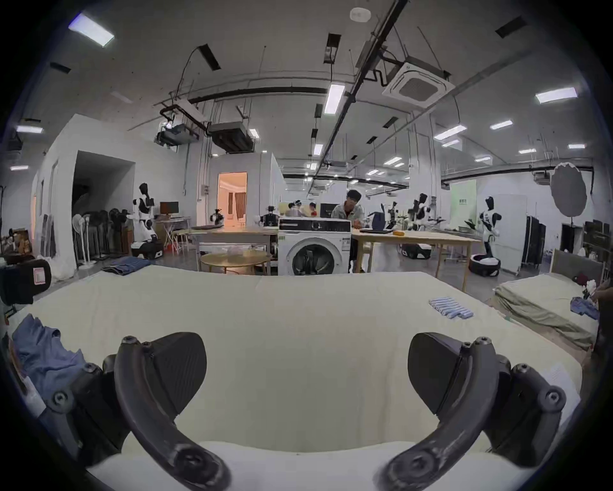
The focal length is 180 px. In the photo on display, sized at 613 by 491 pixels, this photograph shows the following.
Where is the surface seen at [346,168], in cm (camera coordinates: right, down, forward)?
(190.7, -367.0, 801.4)

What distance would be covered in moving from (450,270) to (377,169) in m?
6.12

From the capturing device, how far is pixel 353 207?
8.060ft

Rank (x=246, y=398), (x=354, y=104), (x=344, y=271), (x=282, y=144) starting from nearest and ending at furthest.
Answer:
(x=246, y=398)
(x=344, y=271)
(x=354, y=104)
(x=282, y=144)

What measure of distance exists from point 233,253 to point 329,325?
1.64 meters

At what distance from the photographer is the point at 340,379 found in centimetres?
30.2

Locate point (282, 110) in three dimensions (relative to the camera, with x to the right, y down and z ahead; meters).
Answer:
(-0.957, -5.357, 5.909)

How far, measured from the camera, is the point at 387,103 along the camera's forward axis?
4735 millimetres

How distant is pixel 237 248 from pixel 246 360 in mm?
1713

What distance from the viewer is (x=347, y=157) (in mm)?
8409

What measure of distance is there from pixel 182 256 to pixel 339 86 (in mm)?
4669

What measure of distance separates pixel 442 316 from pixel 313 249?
3.589ft

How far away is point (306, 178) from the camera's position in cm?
786.0

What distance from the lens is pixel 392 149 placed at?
6.62 meters

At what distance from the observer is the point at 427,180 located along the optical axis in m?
5.34

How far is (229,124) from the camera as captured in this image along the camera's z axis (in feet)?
13.66

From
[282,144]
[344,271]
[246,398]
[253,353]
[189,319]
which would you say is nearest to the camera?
[246,398]

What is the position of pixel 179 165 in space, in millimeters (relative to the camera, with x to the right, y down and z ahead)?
(-4298, -2709, 4810)

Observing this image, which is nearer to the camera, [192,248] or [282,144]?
[192,248]

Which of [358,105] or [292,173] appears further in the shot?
[292,173]

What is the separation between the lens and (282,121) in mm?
6753

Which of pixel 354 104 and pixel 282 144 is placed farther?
pixel 282 144

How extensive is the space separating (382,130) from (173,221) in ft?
29.82
